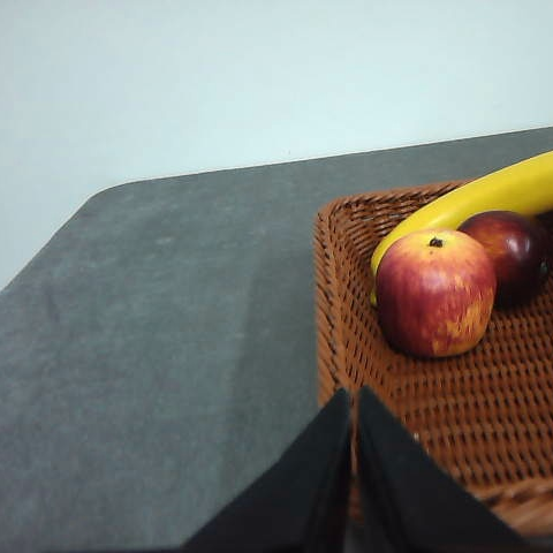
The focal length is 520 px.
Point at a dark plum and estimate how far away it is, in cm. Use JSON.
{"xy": [512, 250], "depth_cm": 32.2}
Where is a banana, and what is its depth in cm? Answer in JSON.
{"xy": [519, 187], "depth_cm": 35.6}
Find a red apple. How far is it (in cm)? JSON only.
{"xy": [436, 293], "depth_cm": 27.7}
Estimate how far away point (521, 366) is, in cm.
30.2
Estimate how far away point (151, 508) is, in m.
0.255
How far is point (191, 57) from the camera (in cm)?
62.4
